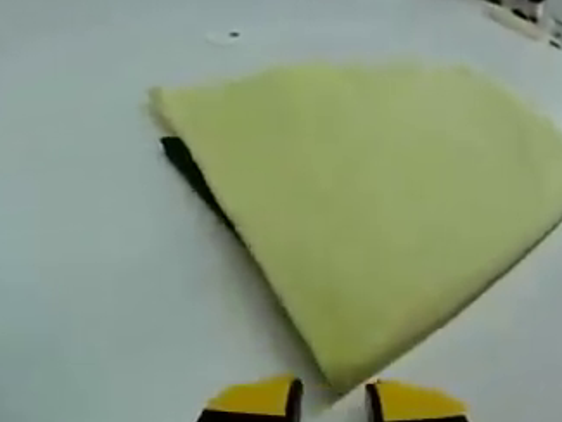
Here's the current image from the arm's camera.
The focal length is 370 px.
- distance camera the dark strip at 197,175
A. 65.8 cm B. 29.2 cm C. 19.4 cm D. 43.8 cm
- C
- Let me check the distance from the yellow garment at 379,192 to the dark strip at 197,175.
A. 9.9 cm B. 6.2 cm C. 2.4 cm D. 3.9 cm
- A
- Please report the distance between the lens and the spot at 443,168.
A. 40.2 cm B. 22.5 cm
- B
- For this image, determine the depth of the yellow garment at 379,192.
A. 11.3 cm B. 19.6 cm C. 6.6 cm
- B
